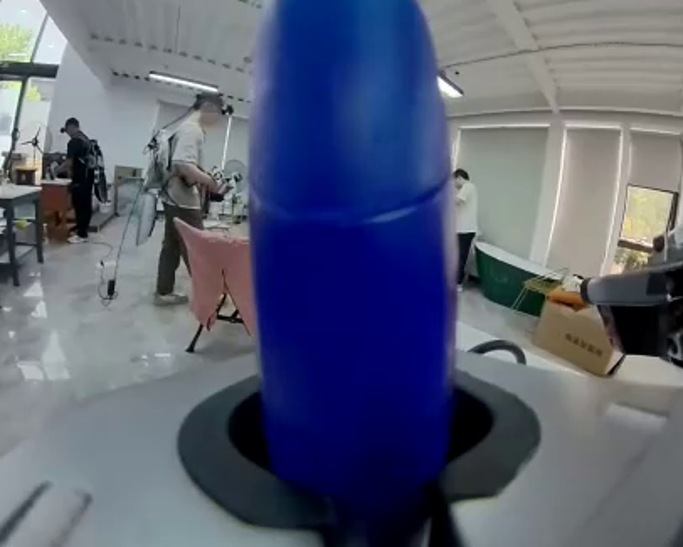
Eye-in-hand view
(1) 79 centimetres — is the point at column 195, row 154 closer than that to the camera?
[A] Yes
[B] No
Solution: B
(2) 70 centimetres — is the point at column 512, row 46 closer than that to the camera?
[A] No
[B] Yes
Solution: A
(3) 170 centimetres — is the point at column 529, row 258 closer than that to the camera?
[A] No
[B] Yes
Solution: A
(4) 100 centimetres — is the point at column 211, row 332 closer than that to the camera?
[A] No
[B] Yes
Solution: A
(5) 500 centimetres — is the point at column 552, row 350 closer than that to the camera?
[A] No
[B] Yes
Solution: B
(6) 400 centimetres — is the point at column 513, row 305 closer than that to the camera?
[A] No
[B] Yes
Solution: B
